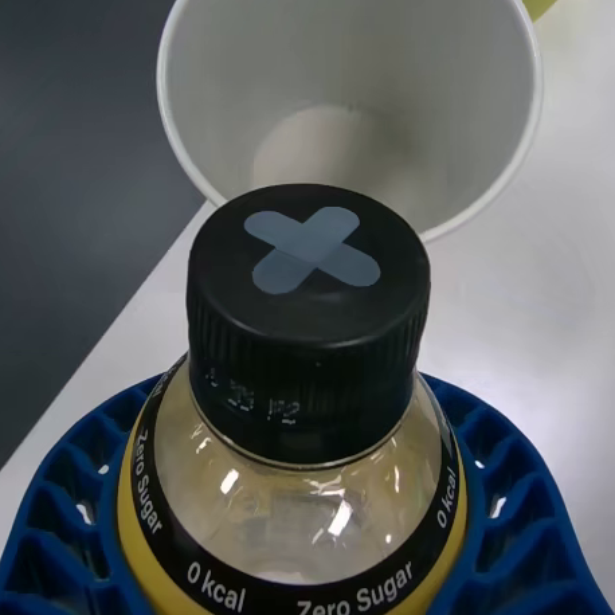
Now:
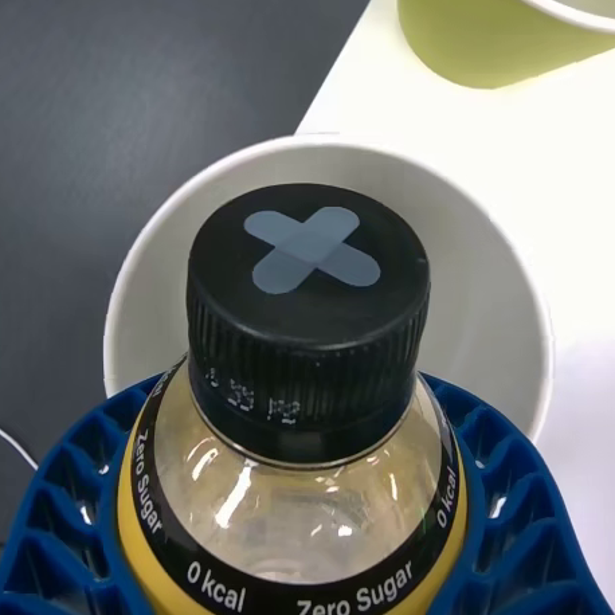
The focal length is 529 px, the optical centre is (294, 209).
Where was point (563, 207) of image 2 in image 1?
[556, 133]
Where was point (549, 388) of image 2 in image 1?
[539, 102]
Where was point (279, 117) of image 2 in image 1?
hidden
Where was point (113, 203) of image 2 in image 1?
[126, 221]
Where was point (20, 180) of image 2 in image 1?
[41, 191]
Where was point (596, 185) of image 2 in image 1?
[586, 117]
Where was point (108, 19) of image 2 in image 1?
[148, 59]
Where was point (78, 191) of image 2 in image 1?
[94, 206]
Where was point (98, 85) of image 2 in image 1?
[130, 113]
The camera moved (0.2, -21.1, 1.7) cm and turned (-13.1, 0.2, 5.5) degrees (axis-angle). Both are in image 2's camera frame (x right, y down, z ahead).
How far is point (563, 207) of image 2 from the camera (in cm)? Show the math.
Same point in image 1: (556, 133)
Lens distortion: small
Corrected for the turn = (556, 133) rotated by (13.1, -0.2, -5.5) degrees = (556, -24)
Shift in y = -24 - 207 = -231 px
Pixels from centre = -24 - 209 = -233 px
Depth = (focal length × move down - pixels from centre × move ahead) / shift = (529 × (-21.1) - (-233) × 1.7) / (-231) = (-11161.9 - (-396.1)) / (-231) = -10765.8 / (-231) = 46.6 cm
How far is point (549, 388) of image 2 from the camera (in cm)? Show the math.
Same point in image 1: (539, 102)
Lens distortion: small
Corrected for the turn = (539, 102) rotated by (13.1, -0.2, -5.5) degrees = (539, -58)
Shift in y = -58 - 388 = -446 px
Pixels from centre = -58 - 209 = -267 px
Depth = (focal length × move down - pixels from centre × move ahead) / shift = (529 × (-21.1) - (-267) × 1.7) / (-446) = (-11161.9 - (-453.9)) / (-446) = -10708 / (-446) = 24.0 cm
